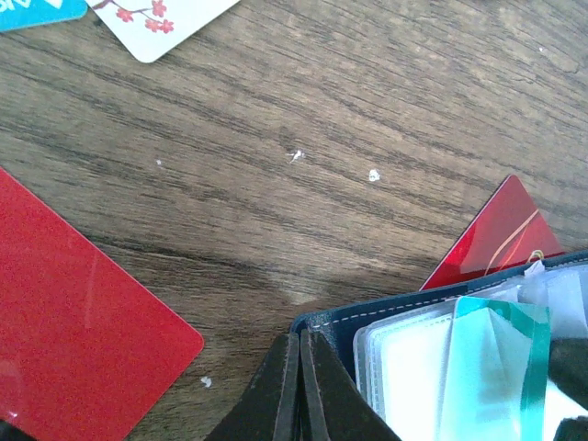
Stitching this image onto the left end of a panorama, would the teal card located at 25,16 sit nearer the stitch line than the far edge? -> no
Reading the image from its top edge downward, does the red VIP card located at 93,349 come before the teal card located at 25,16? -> no
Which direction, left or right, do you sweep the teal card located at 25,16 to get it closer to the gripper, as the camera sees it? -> right
